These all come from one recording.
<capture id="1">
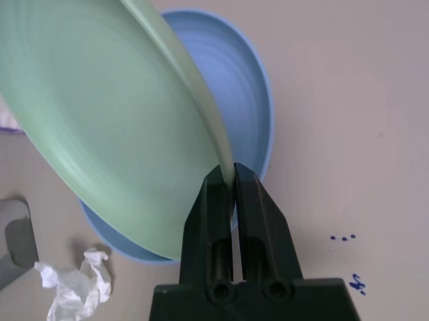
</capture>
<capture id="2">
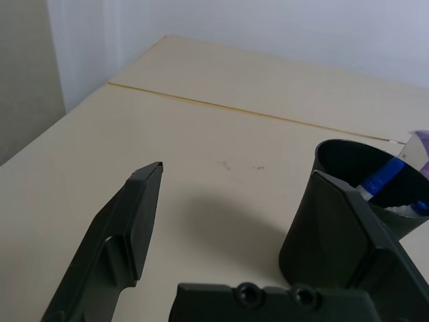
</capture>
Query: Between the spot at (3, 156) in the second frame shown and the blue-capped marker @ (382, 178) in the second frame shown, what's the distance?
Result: 28 in
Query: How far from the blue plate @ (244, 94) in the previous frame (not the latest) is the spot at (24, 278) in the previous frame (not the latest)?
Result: 12 in
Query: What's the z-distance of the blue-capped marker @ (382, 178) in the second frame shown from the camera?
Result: 8 in
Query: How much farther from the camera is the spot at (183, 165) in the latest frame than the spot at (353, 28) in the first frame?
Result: 7 in
